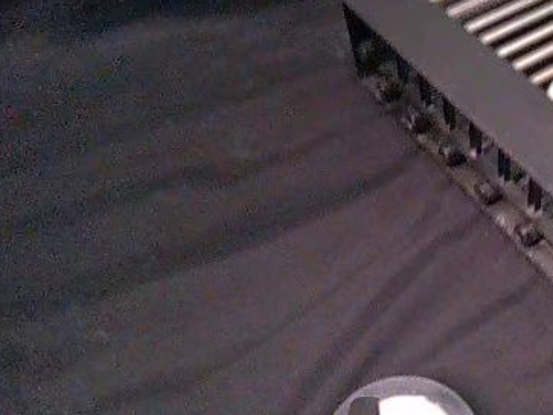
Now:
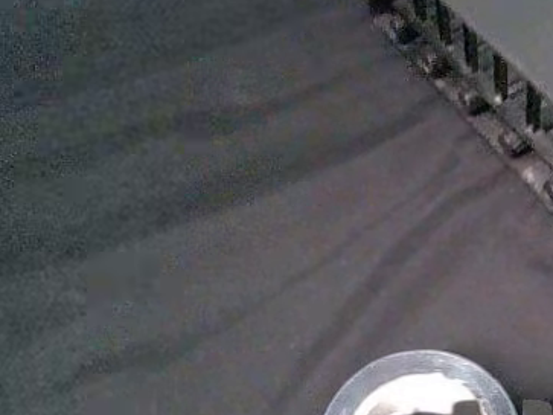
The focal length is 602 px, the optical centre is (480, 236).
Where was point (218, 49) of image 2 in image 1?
[220, 108]
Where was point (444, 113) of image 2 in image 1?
[425, 164]
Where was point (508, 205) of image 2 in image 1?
[483, 246]
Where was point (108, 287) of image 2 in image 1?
[126, 325]
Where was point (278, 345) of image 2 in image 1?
[282, 374]
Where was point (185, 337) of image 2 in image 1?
[197, 369]
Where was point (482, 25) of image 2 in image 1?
[458, 98]
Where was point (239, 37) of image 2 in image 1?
[239, 97]
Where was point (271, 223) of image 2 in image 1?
[273, 265]
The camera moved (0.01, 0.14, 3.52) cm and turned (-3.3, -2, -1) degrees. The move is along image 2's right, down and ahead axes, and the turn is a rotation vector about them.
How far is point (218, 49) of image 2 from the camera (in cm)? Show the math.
In image 1: (220, 108)
Lens distortion: small
Without the rotation = (220, 108) rotated by (3.3, 2, 1) degrees = (244, 69)
Shift in x = 244 - 218 = 26 px
Pixels from centre = 244 - 480 = -236 px
Depth = (focal length * move right - pixels from centre * move ahead) / shift = (602 * 0.01 - (-236) * 3.52) / 26 = (6.02 - (-830.72)) / 26 = 836.74 / 26 = 32.2 cm
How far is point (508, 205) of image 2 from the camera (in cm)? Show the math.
In image 1: (483, 246)
Lens distortion: small
Without the rotation = (483, 246) rotated by (3.3, 2, 1) degrees = (504, 212)
Shift in y = 212 - 205 = 7 px, too small to triangulate
Depth ≈ 25.6 cm
